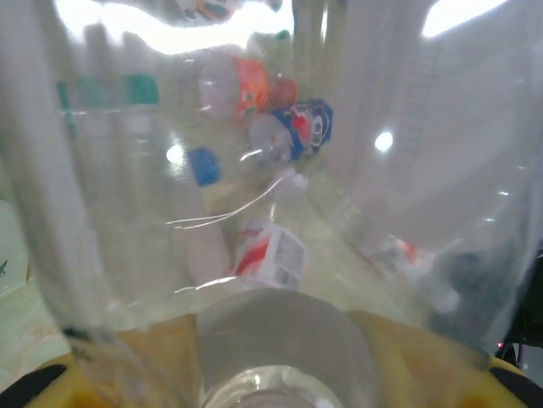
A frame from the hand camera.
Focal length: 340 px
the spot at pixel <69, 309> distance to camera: 22.9 cm
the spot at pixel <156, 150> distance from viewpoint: 28.7 cm
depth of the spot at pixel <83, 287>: 23.6 cm
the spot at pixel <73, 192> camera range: 25.0 cm
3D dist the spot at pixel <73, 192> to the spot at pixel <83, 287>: 7.0 cm
